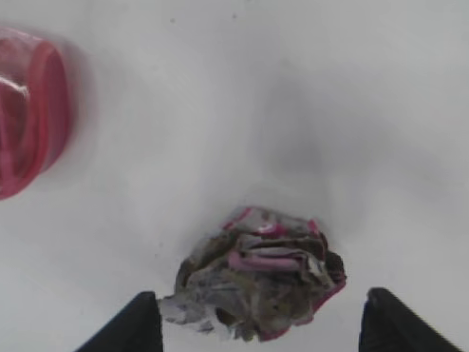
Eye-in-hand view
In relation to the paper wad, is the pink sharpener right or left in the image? left
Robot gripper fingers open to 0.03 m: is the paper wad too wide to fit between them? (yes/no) yes
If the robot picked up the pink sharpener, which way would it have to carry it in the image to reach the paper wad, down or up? down
